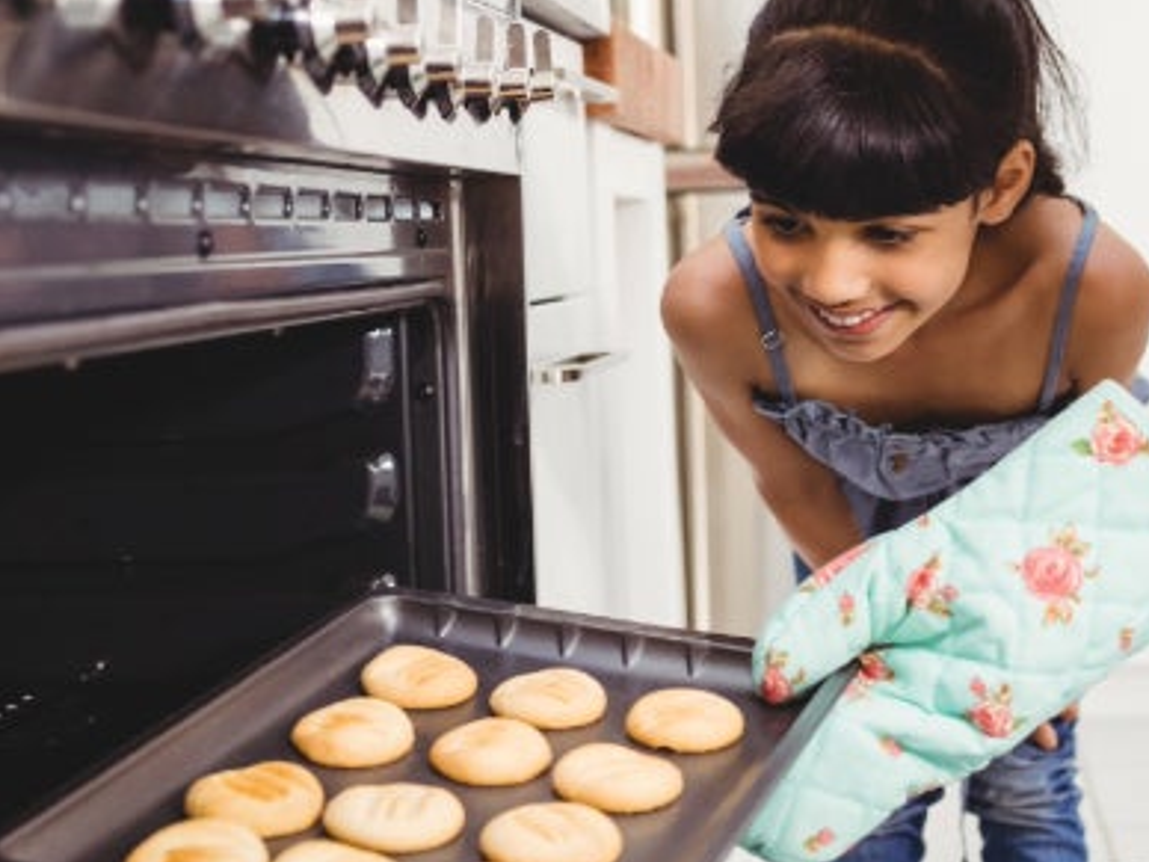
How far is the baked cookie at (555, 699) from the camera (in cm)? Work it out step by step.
Opposite edges: (489, 699), (607, 699)
True span: about 6.1 cm
Span in the image = 607 - 489 = 118 px
Focal length: about 1620 px
Distance = focal length * true span / span in the image = 1620 * 6.1 / 118 = 83.7 cm
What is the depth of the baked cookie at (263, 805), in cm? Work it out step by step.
Opposite edges: (185, 814), (323, 788)
True span: about 6.1 cm
Span in the image = sqrt((323 - 185)^2 + (814 - 788)^2) = 140 px
Distance = focal length * true span / span in the image = 1620 * 6.1 / 140 = 70.6 cm
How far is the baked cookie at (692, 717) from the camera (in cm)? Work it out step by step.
Opposite edges: (624, 720), (745, 720)
True span: about 6.1 cm
Span in the image = 745 - 624 = 121 px
Distance = focal length * true span / span in the image = 1620 * 6.1 / 121 = 81.7 cm
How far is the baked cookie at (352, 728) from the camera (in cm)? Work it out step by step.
Opposite edges: (290, 741), (413, 725)
True span: about 5.9 cm
Span in the image = sqrt((413 - 290)^2 + (741 - 725)^2) = 124 px
Distance = focal length * true span / span in the image = 1620 * 5.9 / 124 = 77.1 cm
